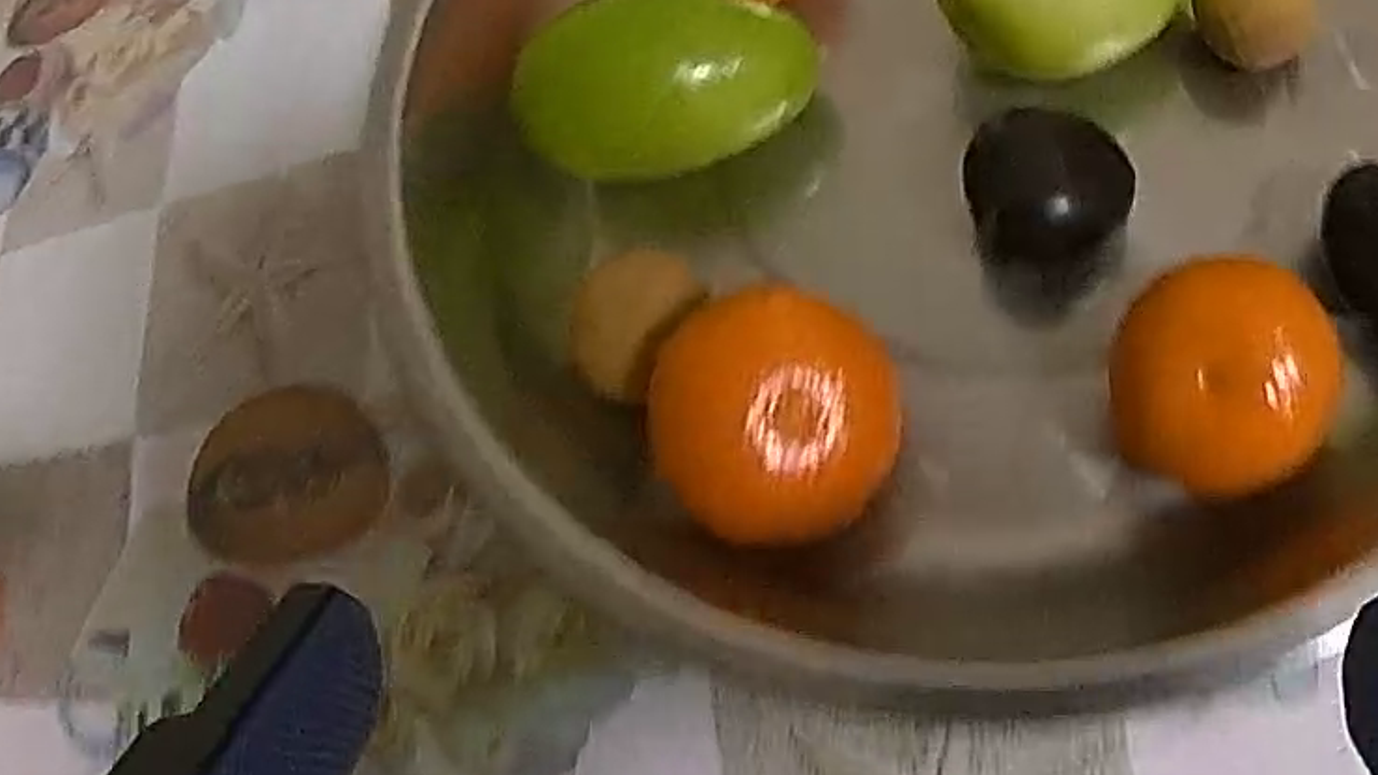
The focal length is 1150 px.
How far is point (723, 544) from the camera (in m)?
0.181
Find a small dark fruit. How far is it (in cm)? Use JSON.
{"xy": [1050, 185], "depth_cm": 18.7}
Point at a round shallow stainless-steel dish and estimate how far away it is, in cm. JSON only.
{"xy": [1020, 572], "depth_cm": 18.4}
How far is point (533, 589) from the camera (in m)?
0.195
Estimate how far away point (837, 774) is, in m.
0.175
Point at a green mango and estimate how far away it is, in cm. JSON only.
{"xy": [646, 84], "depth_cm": 20.3}
